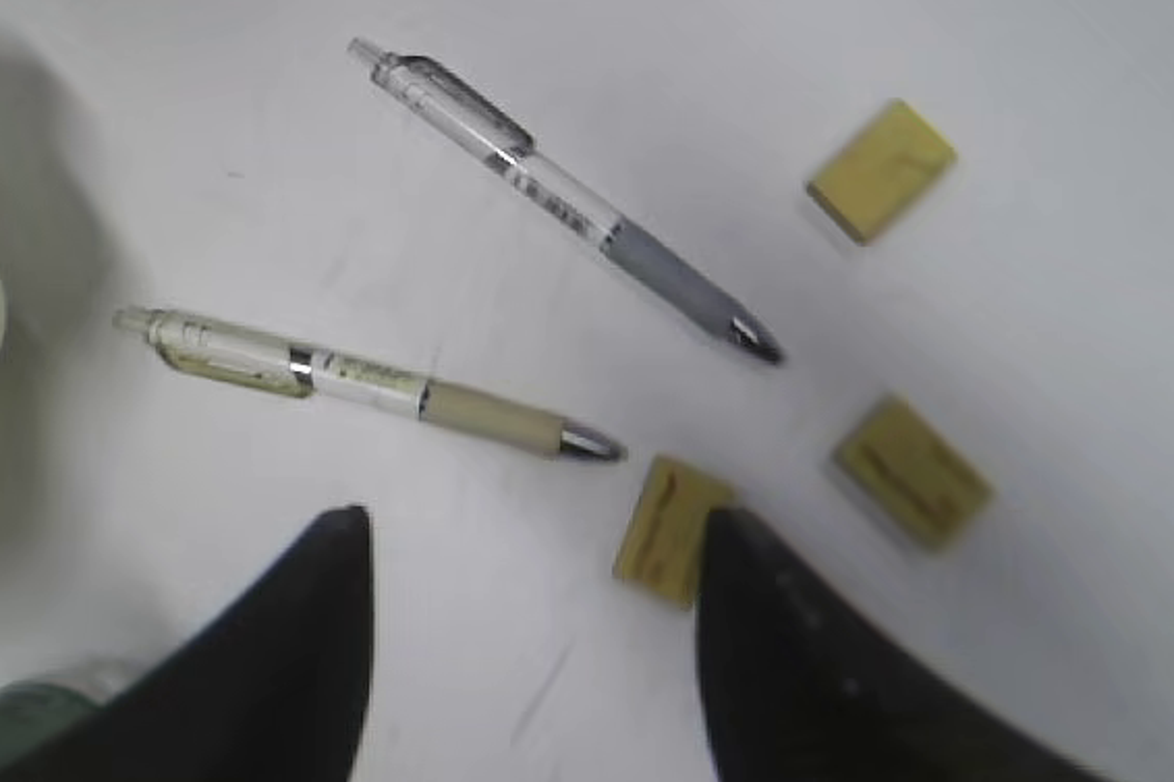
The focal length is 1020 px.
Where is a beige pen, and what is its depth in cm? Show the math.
Position in the image: (368, 384)
Opposite edges: (119, 326), (624, 452)
Span in the image = sqrt((624 - 119)^2 + (452 - 326)^2) = 520 px
Real span: about 14.7 cm
Depth = focal length * real span / span in the image = 1020 * 14.7 / 520 = 28.8 cm
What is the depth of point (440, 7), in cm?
29.1
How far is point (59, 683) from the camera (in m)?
0.282
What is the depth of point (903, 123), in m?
0.265
